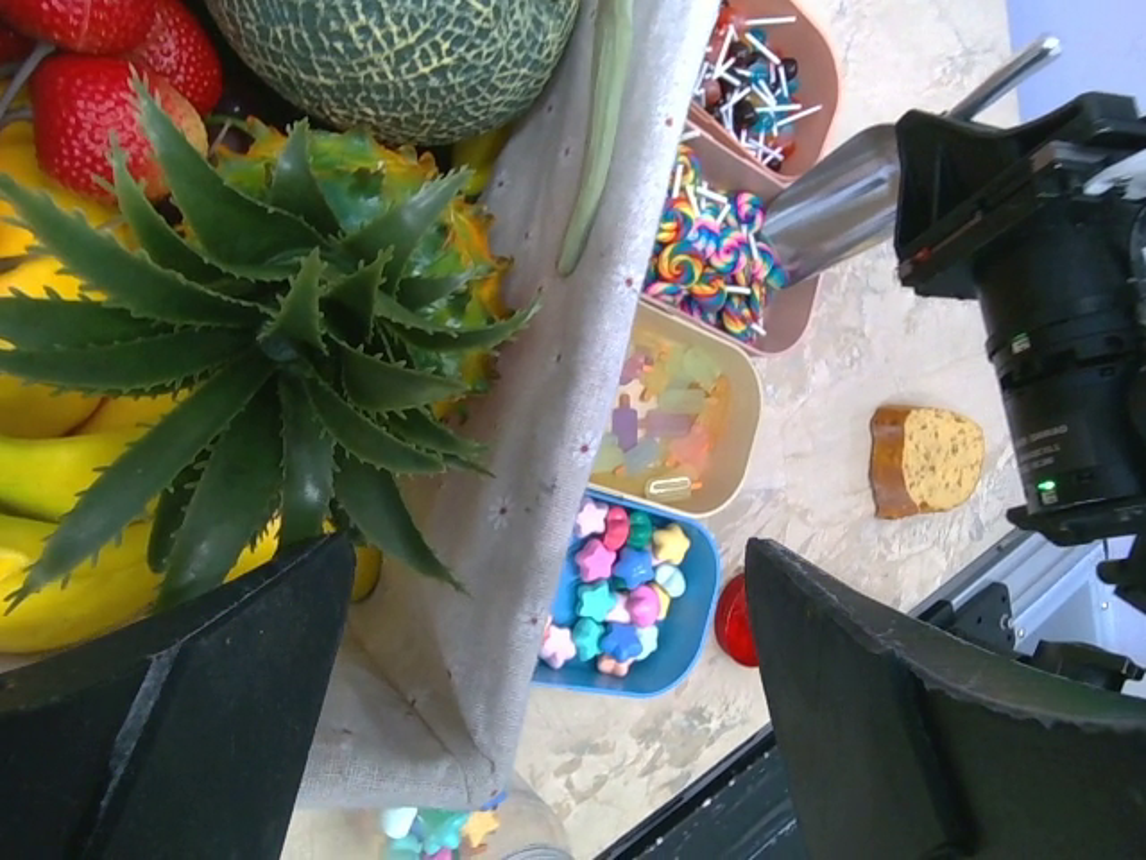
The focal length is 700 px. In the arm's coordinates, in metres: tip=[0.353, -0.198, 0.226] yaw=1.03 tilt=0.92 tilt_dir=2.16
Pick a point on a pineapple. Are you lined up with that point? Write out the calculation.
Pineapple: pixel (292, 425)
Going straight down, the gripper lands at: (342, 472)
Gap right in the image ≈ -0.049 m
Gap up in the image ≈ 0.028 m
Image right, in the arm's axes = (cos(yaw), sin(yaw)) = (cos(1.03), sin(1.03)) = (0.515, 0.857)
Image up, in the arm's axes = (-sin(yaw), cos(yaw)) = (-0.857, 0.515)
Move = gap right × image right + gap up × image up = -0.049 × (0.515, 0.857) + 0.028 × (-0.857, 0.515) = (-0.049, -0.028) m
Target = tip + move = (0.353, -0.198) + (-0.049, -0.028) = (0.304, -0.226) m
Distance to move = √((-0.049)² + (-0.028)²) = 0.056 m
Lined up (within 0.02 m)? 0.056 ≥ 0.02, so no
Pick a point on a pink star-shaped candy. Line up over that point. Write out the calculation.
Pink star-shaped candy: pixel (595, 559)
Going straight down, the gripper lands at: (342, 472)
Gap right in the image ≈ 0.132 m
Gap up in the image ≈ -0.051 m
Image right, in the arm's axes = (cos(yaw), sin(yaw)) = (cos(1.03), sin(1.03)) = (0.515, 0.857)
Image up, in the arm's axes = (-sin(yaw), cos(yaw)) = (-0.857, 0.515)
Move = gap right × image right + gap up × image up = 0.132 × (0.515, 0.857) + (-0.051) × (-0.857, 0.515) = (0.112, 0.087) m
Target = tip + move = (0.353, -0.198) + (0.112, 0.087) = (0.465, -0.111) m
Distance to move = √(0.112² + 0.087²) = 0.142 m
Lined up to begin with (within 0.02 m)? 0.142 ≥ 0.02, so no
